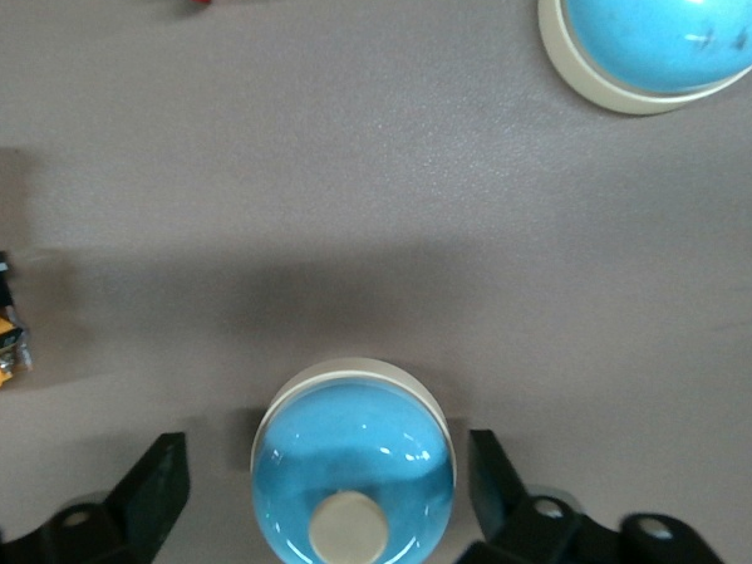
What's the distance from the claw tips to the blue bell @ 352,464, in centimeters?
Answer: 3.9 centimeters
